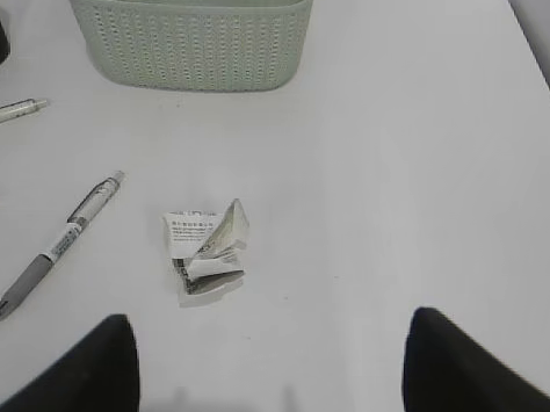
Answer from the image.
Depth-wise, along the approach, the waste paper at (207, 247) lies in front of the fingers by 25.5 cm.
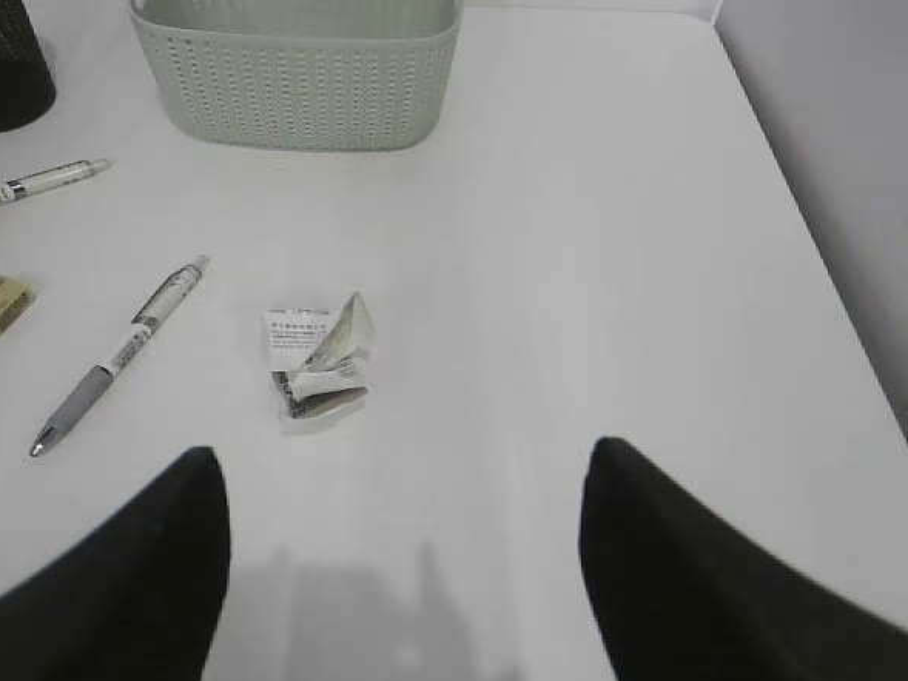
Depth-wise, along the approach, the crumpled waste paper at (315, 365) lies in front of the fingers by 25.6 cm.
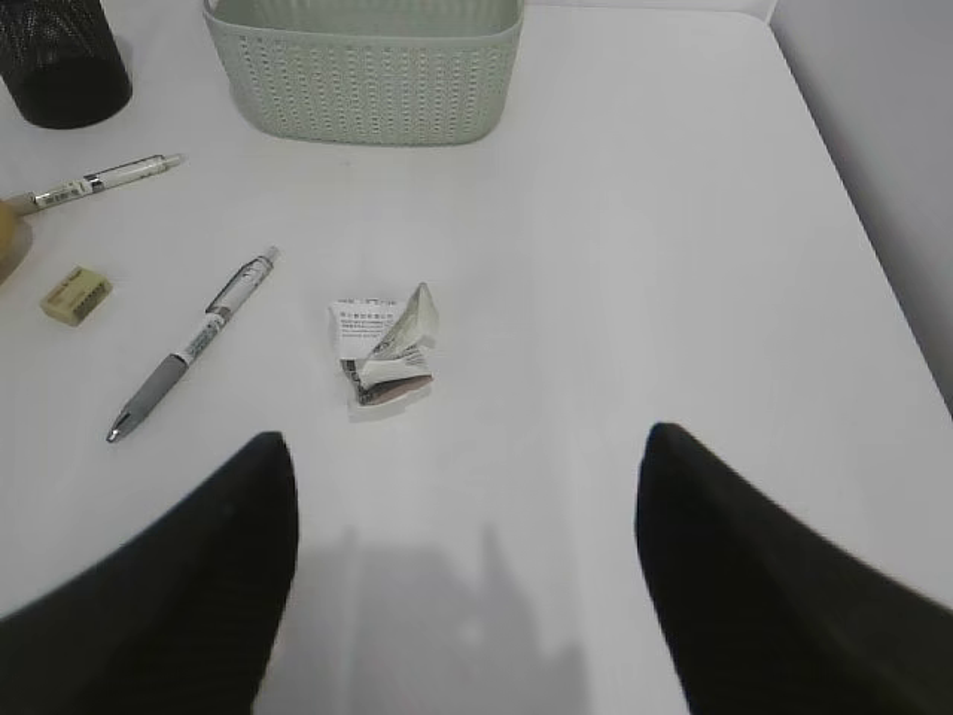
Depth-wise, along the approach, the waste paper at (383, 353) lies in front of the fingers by 25.5 cm.
